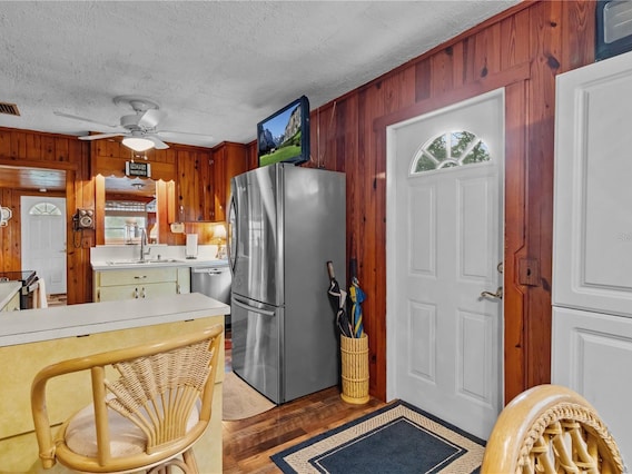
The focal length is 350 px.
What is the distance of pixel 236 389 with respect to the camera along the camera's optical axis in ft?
9.42

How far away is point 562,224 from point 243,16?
6.13ft

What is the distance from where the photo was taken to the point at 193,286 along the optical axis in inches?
167

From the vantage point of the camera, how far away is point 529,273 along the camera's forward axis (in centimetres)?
190

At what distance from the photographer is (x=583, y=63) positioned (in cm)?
169

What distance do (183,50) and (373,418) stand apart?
2746 mm

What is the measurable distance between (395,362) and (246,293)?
51.6 inches

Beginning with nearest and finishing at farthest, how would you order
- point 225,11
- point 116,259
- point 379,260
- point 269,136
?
point 225,11 < point 379,260 < point 269,136 < point 116,259

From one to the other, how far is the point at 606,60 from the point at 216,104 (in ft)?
9.15

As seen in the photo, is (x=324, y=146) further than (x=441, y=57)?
Yes

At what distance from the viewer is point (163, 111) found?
133 inches

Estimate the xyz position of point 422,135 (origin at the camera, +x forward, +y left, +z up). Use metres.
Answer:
(2.51, -0.74, 0.71)

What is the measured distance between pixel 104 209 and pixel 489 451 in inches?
184

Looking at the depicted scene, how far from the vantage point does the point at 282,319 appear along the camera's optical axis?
2.66 metres

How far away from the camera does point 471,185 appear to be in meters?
2.24

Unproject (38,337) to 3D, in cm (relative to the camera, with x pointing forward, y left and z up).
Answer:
(117, 95, -34)

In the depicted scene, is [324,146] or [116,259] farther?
[116,259]

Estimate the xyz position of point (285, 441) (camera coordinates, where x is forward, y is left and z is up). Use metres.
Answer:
(2.16, 0.19, -1.25)

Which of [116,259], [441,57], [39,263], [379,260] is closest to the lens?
[441,57]

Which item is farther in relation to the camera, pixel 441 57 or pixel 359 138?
pixel 359 138

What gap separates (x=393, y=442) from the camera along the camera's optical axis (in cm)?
214

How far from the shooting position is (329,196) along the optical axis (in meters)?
2.91

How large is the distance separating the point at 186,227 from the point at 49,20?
315cm
